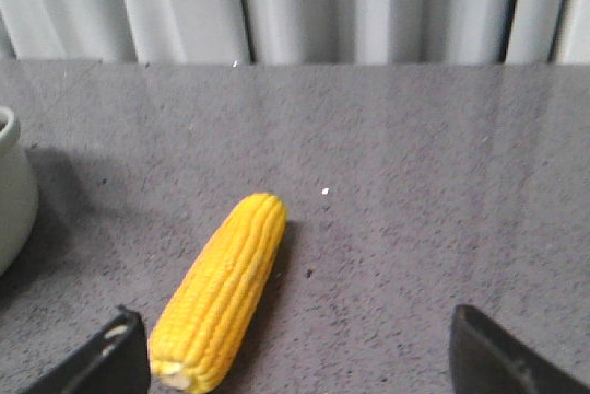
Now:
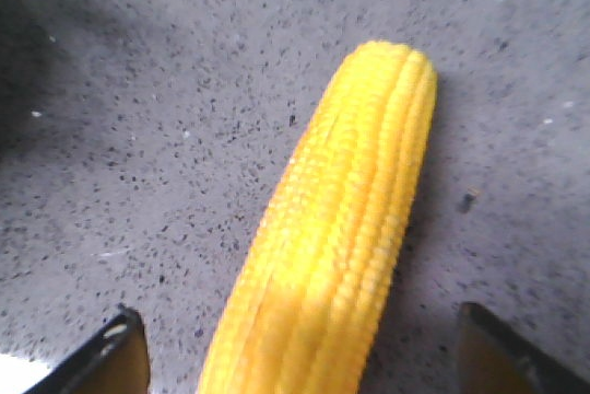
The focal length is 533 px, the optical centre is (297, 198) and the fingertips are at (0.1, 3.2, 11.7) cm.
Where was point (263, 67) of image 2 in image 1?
[199, 224]
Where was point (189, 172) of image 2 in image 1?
[152, 273]
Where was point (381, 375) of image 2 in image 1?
[260, 356]
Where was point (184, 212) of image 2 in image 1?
[147, 291]
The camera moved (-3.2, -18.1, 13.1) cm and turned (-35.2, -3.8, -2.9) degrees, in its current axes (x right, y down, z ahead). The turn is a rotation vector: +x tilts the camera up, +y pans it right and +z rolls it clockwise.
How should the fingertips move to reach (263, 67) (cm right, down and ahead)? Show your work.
Match in image 1: (199, 224)
Lens distortion: small
Corrected for the turn = (199, 224) rotated by (35.2, 3.8, 2.9) degrees = (230, -144)
Disparity in y = -144 - 67 = -211 px
Pixels from centre = -144 - 198 = -342 px
Depth = (focal length * move down - pixels from centre * move ahead) / disparity = (533 * (-18.1) - (-342) * 13.1) / (-211) = (-9647.3 - (-4480.2)) / (-211) = -5167.1 / (-211) = 24.5 cm
Right of the camera = (x - centre x) * depth / focal length = (263 - 297) * 24.5 / 533 = -1.6 cm
Down from the camera = (y - centre y) * depth / focal length = (67 - 198) * 24.5 / 533 = -6.0 cm
From the fingertips = (right, down, depth) - fingertips = (-1.6, -6.0, 24.5) - (0.1, 3.2, 11.7) = (-1.7, -9.2, 12.8) cm
Between the fingers? no
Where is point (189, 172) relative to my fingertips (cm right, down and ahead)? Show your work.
Match in image 1: (152, 273)
Lens distortion: small
Corrected for the turn = (152, 273) rotated by (35.2, 3.8, 2.9) degrees = (181, -82)
Disparity in y = -82 - 172 = -254 px
Pixels from centre = -82 - 198 = -280 px
Depth = (focal length * move down - pixels from centre * move ahead) / disparity = (533 * (-18.1) - (-280) * 13.1) / (-254) = (-9647.3 - (-3668)) / (-254) = -5979.3 / (-254) = 23.5 cm
Right of the camera = (x - centre x) * depth / focal length = (189 - 297) * 23.5 / 533 = -4.8 cm
Down from the camera = (y - centre y) * depth / focal length = (172 - 198) * 23.5 / 533 = -1.1 cm
From the fingertips = (right, down, depth) - fingertips = (-4.8, -1.1, 23.5) - (0.1, 3.2, 11.7) = (-4.9, -4.3, 11.8) cm
Between the fingers? no
